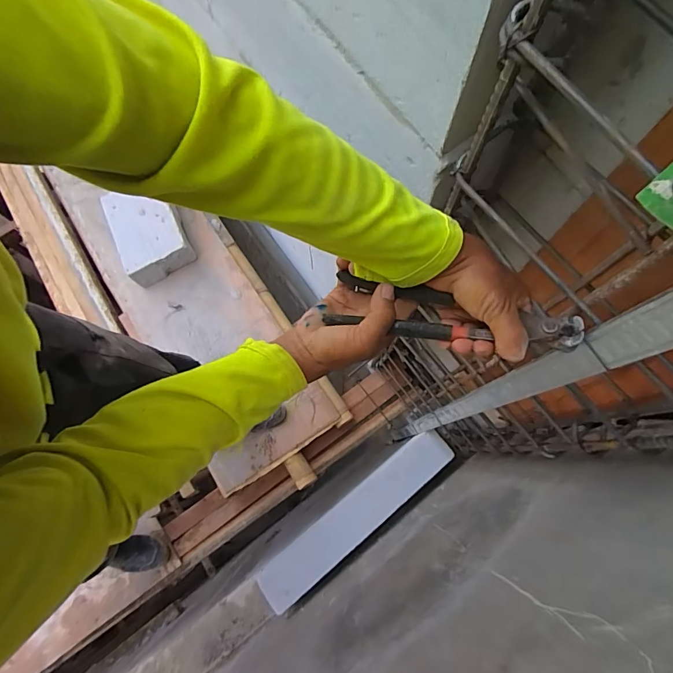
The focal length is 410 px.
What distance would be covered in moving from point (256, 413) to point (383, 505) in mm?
855

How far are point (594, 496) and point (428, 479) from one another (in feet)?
2.142

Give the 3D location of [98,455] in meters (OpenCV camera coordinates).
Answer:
(-0.176, 0.088, 0.307)

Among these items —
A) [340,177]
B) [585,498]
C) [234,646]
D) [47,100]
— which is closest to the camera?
[47,100]

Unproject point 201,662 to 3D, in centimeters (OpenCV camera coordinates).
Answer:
(-37.3, 90.1, 114.5)

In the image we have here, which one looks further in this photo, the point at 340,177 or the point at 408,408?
the point at 408,408

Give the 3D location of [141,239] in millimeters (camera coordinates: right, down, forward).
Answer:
(-612, -305, 1305)

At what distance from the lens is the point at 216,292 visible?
136.9 cm

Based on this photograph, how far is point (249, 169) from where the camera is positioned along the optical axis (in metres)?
0.260

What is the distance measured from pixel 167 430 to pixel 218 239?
1177mm

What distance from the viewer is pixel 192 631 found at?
46.04 inches

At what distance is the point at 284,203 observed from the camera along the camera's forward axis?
28.0cm

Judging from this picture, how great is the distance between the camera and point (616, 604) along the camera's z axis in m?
0.317

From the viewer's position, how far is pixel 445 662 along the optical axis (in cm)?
40.9

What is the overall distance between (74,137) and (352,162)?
0.163 m

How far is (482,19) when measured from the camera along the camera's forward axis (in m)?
0.285

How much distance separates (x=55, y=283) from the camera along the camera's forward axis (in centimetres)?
139.8

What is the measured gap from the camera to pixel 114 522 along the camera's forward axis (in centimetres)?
31.0

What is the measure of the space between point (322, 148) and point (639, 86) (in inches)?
12.44

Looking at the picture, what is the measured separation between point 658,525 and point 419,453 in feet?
2.654

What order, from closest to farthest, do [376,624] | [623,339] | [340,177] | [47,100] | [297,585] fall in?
[47,100]
[340,177]
[623,339]
[376,624]
[297,585]

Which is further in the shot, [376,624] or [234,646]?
[234,646]
